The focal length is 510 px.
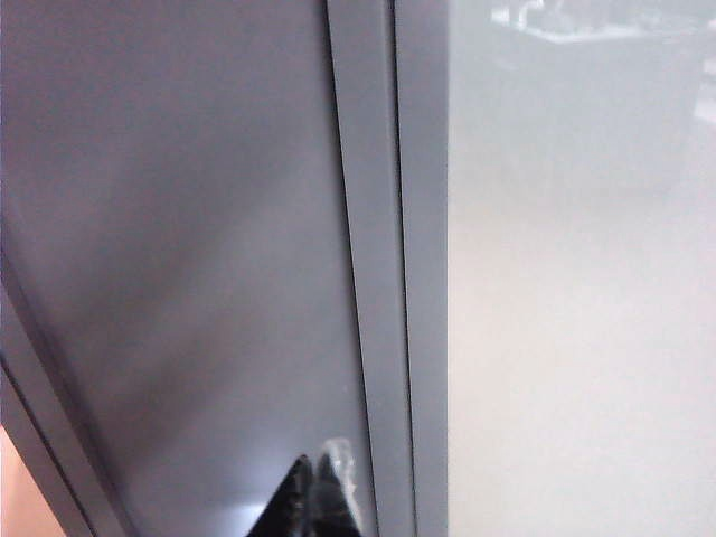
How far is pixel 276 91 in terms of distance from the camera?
10.05 inches

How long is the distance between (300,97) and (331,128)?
0.070 ft

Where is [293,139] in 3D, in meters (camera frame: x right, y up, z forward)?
(-0.037, 0.067, 0.267)

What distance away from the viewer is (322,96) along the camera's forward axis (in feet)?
0.840

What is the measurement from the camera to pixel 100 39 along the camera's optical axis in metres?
0.242

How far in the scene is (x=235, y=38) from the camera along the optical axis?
24.3 centimetres

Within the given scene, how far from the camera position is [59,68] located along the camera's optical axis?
0.247 meters

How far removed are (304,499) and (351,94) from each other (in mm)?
209

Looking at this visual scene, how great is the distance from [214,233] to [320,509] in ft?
0.773

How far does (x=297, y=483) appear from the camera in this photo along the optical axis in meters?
0.086

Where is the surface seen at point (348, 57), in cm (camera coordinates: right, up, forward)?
(-0.8, 9.9, 24.2)

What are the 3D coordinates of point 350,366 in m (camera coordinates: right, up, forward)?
(-0.009, -0.067, 0.340)

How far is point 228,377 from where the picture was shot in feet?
1.133

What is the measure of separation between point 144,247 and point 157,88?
93 millimetres

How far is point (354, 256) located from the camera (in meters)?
0.296

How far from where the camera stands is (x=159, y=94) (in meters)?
0.255
